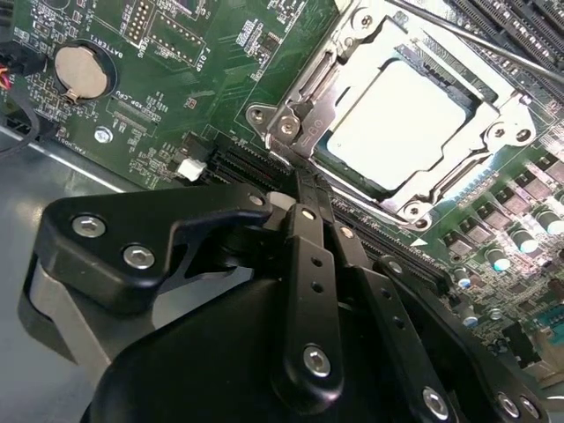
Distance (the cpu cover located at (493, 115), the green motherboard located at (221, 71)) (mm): 106
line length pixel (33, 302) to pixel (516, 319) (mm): 237
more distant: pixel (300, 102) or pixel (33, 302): pixel (300, 102)
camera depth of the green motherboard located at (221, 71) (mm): 136
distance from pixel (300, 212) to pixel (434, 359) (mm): 58
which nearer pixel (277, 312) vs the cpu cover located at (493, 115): pixel (277, 312)
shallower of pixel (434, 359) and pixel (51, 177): pixel (434, 359)
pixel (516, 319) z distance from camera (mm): 204
